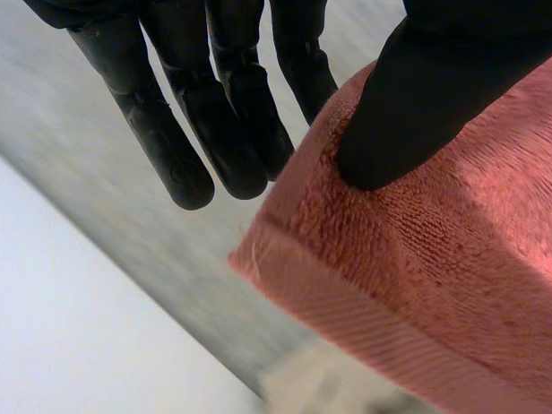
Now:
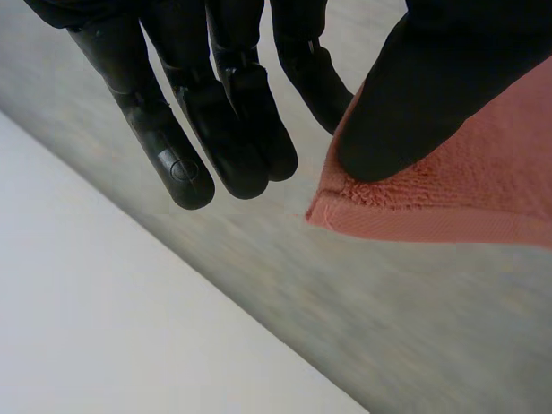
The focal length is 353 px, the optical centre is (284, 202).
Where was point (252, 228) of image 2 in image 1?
[128, 190]
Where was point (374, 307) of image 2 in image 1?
[216, 267]
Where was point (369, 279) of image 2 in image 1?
[217, 245]
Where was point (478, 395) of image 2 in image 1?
[275, 332]
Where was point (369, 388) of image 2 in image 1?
[201, 325]
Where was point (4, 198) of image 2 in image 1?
out of view
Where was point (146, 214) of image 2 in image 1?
[18, 155]
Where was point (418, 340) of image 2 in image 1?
[243, 293]
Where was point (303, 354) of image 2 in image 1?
[153, 297]
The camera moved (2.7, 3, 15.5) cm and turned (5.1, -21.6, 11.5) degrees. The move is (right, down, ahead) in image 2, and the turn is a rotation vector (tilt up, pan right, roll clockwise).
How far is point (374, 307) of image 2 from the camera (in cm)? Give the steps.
Same point in image 1: (216, 267)
Lens distortion: small
With the camera's turn undone = (216, 267) rotated by (-5.1, 21.6, -11.5) degrees = (368, 300)
Parallax in y = 300 - 307 = -7 px, too small to triangulate
Estimated depth ≈ 53.7 cm
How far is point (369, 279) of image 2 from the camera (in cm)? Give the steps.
Same point in image 1: (217, 245)
Lens distortion: small
With the camera's turn undone = (217, 245) rotated by (-5.1, 21.6, -11.5) degrees = (364, 277)
Parallax in x = 364 - 369 = -5 px, too small to triangulate
Estimated depth ≈ 53.9 cm
